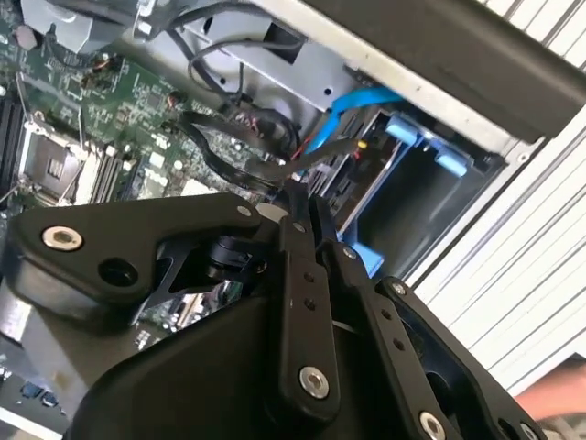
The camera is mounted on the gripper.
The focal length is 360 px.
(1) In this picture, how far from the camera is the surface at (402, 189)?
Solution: 30.5 centimeters
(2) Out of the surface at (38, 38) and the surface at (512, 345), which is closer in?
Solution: The surface at (38, 38)
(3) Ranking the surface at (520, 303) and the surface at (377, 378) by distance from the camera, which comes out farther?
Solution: The surface at (520, 303)
